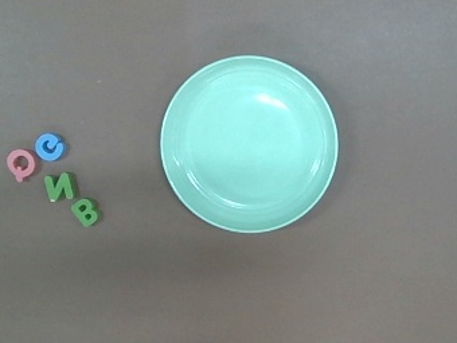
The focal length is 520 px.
Estimate the green plate at 249,131's real width, not how big it looks in the image.
Best guess: 0.197 meters.

Distance of the green plate at 249,131 from the lens?
Somewhere near 0.598 meters.

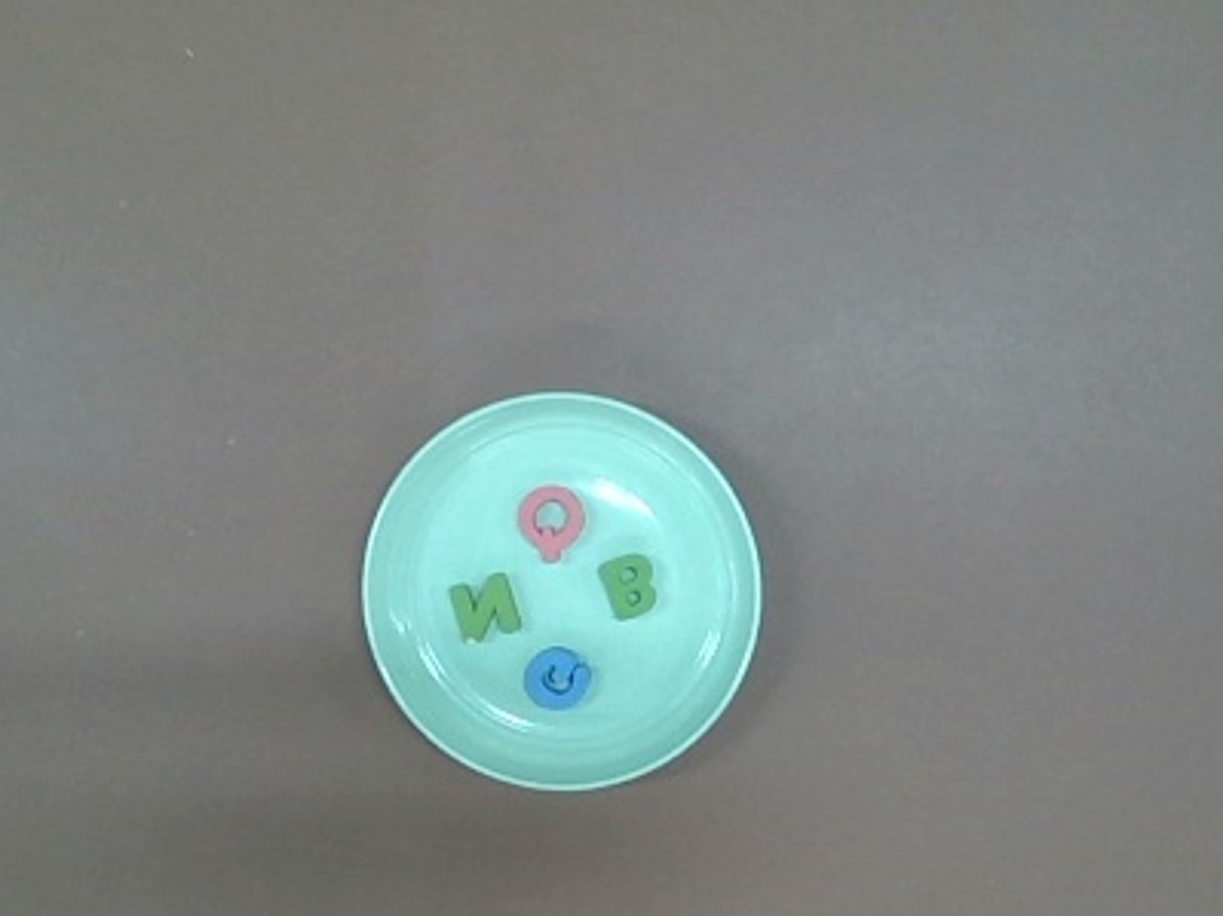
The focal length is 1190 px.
Distance of the green plate at 559,586 from the lens?
Somewhere near 0.609 meters.

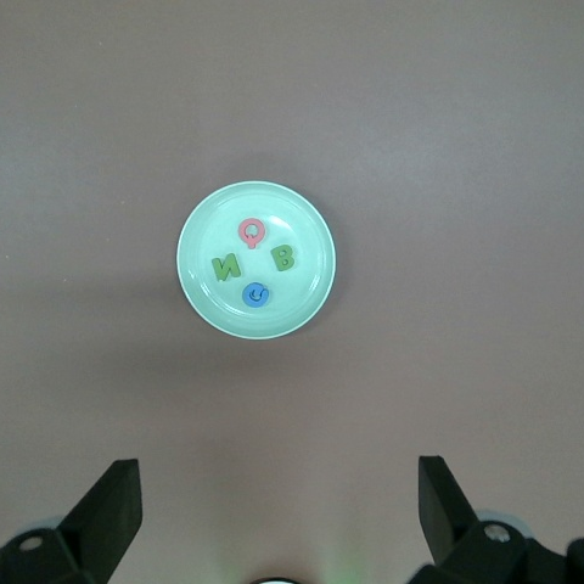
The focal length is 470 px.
Distance of the green plate at 254,258 from the lens?
Somewhere near 0.608 meters.

